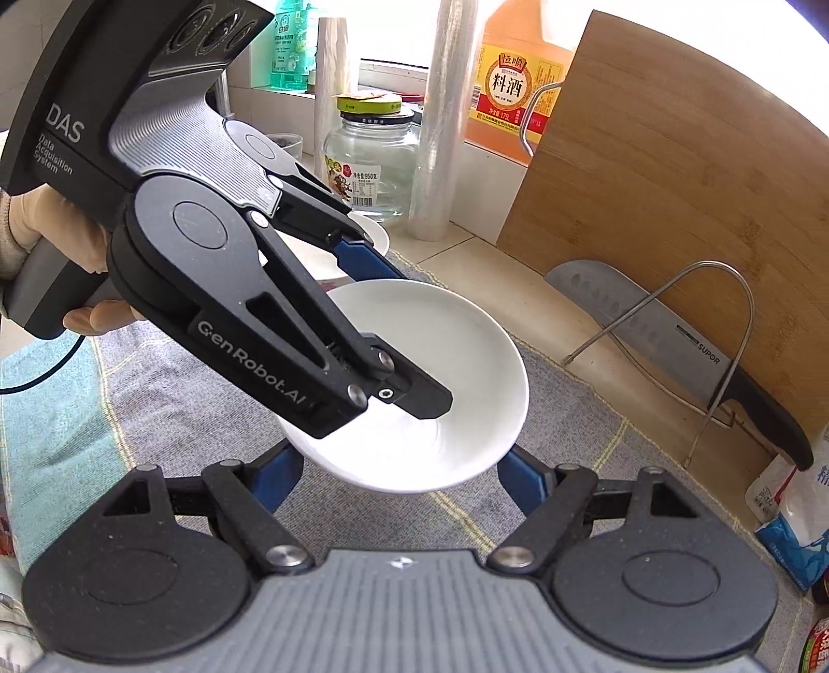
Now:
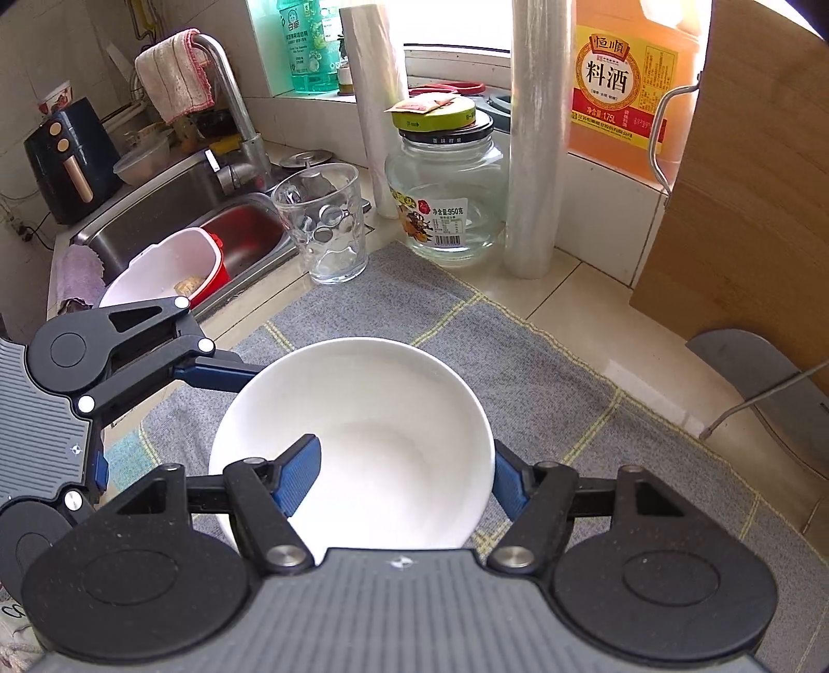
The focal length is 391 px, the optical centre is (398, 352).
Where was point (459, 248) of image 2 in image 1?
[372, 212]
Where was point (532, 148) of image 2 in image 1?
[436, 131]
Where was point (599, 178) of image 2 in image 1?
[493, 164]
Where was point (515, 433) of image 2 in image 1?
hidden
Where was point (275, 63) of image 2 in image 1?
[260, 59]
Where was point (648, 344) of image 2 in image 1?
[521, 293]
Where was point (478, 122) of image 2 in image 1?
[401, 113]
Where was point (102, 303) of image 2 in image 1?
hidden
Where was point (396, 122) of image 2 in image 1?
[338, 106]
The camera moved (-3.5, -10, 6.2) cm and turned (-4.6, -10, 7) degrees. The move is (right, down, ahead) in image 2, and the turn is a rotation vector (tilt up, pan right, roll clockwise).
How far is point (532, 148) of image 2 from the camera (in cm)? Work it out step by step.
In image 1: (436, 131)
Lens distortion: too large to triangulate
Estimated depth ≈ 25.2 cm
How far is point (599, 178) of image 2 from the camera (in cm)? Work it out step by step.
In image 1: (493, 164)
Lens distortion: too large to triangulate
Estimated depth ≈ 28.2 cm
